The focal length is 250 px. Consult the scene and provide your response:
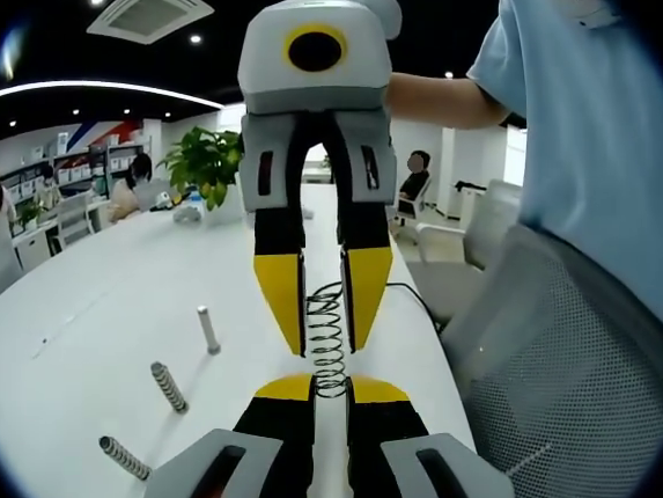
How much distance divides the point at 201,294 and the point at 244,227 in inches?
15.30

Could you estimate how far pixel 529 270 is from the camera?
0.622ft

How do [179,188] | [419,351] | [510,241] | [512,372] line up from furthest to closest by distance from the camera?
1. [179,188]
2. [419,351]
3. [510,241]
4. [512,372]

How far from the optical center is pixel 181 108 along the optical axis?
14.795 ft

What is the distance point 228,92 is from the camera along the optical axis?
14.071ft

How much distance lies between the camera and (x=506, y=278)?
8.44 inches

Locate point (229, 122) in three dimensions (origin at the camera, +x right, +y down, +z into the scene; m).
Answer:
(-2.453, -3.088, 4.962)

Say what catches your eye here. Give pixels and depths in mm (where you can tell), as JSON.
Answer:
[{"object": "bare metal pin", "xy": [207, 327], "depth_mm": 224}, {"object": "spring", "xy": [329, 335]}, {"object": "grey mesh chair", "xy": [550, 357]}]

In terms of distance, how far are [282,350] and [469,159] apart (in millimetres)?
4944

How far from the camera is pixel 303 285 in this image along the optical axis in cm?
10.9

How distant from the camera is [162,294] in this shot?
0.335 meters

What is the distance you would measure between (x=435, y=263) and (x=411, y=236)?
6.902 ft

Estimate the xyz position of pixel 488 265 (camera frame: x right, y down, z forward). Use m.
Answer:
(0.185, 0.017, 0.244)

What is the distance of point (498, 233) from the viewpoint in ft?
3.065

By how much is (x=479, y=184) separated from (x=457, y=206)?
68.3 cm

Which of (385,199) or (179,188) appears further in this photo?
(179,188)

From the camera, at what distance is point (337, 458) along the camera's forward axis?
0.134 meters
